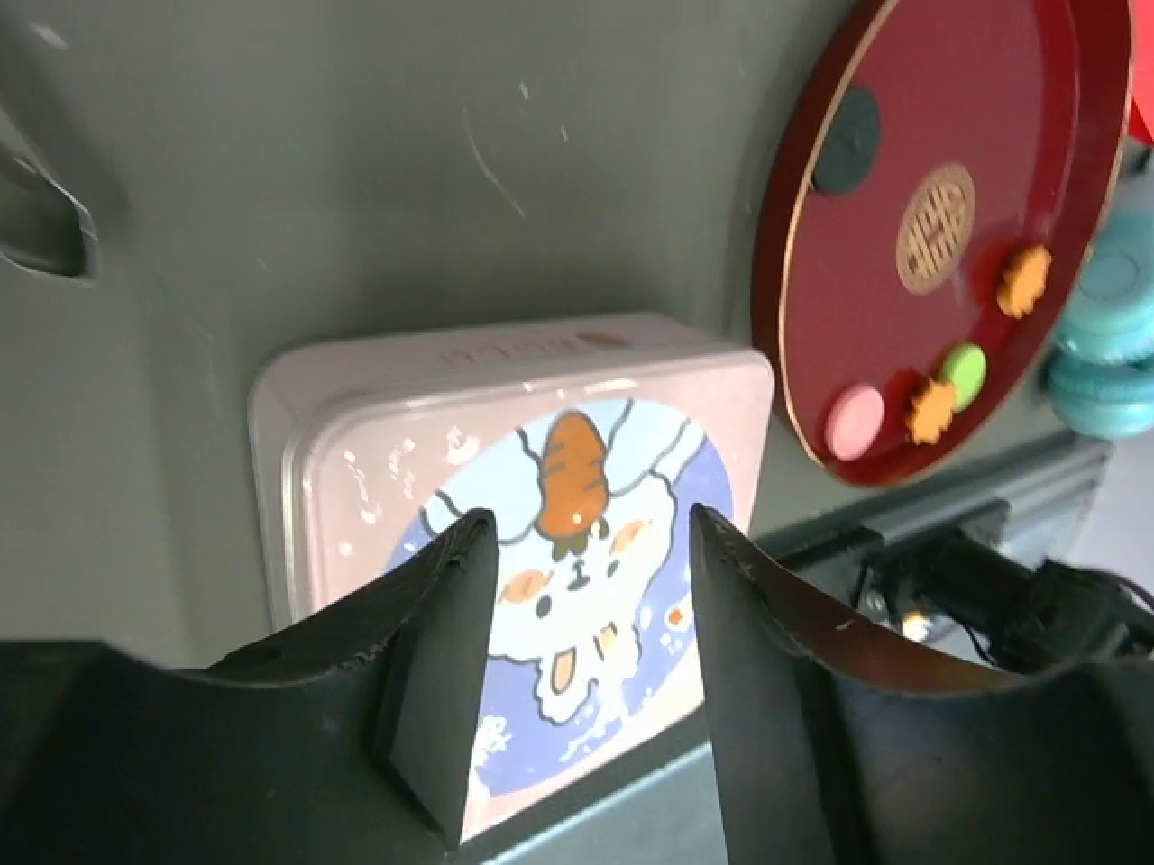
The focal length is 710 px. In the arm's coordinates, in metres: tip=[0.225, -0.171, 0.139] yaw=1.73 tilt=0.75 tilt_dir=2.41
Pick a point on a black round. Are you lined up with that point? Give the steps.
Black round: at (851, 145)
Spot straight below the gripper: (454, 421)
Error right in the picture ≈ 0.213 m
Error up in the picture ≈ 0.066 m
Picture right, in the arm's axes = (cos(yaw), sin(yaw)) = (cos(1.73), sin(1.73)) = (-0.159, 0.987)
Picture up, in the arm's axes = (-sin(yaw), cos(yaw)) = (-0.987, -0.159)
Move = error right · picture right + error up · picture up = 0.213 · (-0.159, 0.987) + 0.066 · (-0.987, -0.159) = (-0.099, 0.200) m
New position = tip + move = (0.225, -0.171) + (-0.099, 0.200) = (0.126, 0.029) m
Distance to move = √((-0.099)² + 0.200²) = 0.223 m
Lined up (within 0.02 m)? 0.223 ≥ 0.02, so no
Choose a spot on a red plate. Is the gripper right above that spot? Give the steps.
Red plate: at (1007, 91)
Spot straight below the gripper: (454, 421)
Error right in the picture ≈ 0.359 m
Error up in the picture ≈ 0.088 m
Picture right, in the arm's axes = (cos(yaw), sin(yaw)) = (cos(1.73), sin(1.73)) = (-0.159, 0.987)
Picture up, in the arm's axes = (-sin(yaw), cos(yaw)) = (-0.987, -0.159)
Move = error right · picture right + error up · picture up = 0.359 · (-0.159, 0.987) + 0.088 · (-0.987, -0.159) = (-0.144, 0.340) m
New position = tip + move = (0.225, -0.171) + (-0.144, 0.340) = (0.081, 0.169) m
Distance to move = √((-0.144)² + 0.340²) = 0.369 m
Lined up (within 0.02 m)? 0.369 ≥ 0.02, so no
